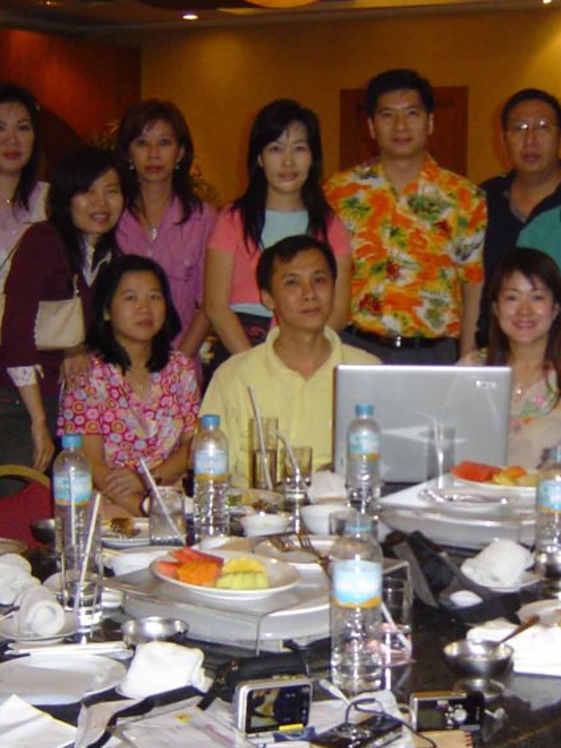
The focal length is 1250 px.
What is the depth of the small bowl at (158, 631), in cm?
170.1
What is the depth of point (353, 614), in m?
1.587
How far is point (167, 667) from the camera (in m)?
1.521
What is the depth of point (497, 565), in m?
1.967
